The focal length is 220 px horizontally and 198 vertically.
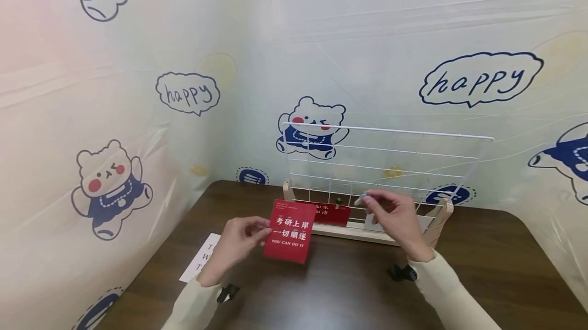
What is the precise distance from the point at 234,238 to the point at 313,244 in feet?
0.794

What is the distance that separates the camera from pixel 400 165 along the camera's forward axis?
23.75 inches

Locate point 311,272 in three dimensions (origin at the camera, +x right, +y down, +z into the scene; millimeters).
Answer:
(22, 296, 530)

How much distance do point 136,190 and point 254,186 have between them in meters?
0.371

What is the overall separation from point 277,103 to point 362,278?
51.9 cm

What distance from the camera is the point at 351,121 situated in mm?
530

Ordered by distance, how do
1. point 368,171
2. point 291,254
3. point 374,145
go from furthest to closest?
point 368,171 > point 374,145 > point 291,254

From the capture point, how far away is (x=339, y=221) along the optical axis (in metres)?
0.590

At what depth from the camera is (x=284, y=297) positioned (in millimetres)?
492

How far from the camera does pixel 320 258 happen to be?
54.8 cm

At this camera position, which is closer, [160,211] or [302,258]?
[302,258]

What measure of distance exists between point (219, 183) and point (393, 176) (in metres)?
0.633

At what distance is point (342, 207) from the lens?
1.810 feet

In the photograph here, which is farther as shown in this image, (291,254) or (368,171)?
(368,171)

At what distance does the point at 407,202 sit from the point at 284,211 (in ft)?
0.792

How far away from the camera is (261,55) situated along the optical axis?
0.460 metres

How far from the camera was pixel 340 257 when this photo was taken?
55.2 cm

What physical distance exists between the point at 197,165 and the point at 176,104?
0.816 ft

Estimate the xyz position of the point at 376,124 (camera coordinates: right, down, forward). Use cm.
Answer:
(17.7, -10.7, 51.7)

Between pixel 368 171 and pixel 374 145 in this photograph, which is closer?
pixel 374 145

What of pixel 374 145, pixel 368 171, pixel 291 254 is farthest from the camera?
pixel 368 171

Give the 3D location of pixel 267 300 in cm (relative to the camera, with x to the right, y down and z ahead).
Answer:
(-7.7, 34.0, 48.5)

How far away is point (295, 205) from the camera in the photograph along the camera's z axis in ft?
1.534
